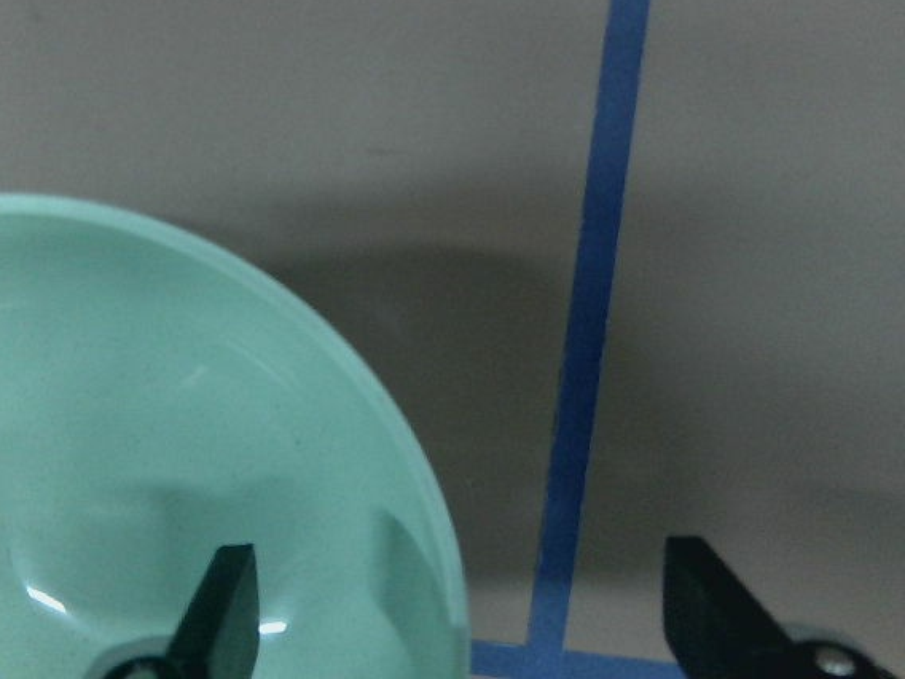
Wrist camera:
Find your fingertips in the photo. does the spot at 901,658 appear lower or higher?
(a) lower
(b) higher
(a) lower
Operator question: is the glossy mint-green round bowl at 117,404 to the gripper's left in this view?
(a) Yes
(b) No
(a) Yes
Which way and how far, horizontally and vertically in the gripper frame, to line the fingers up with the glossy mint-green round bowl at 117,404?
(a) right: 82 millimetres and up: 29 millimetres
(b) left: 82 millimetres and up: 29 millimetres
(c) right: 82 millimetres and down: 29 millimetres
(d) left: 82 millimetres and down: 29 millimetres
(b) left: 82 millimetres and up: 29 millimetres
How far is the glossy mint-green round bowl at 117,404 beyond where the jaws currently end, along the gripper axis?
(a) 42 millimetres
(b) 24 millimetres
(b) 24 millimetres
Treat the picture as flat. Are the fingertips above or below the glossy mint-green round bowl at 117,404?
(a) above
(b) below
(b) below
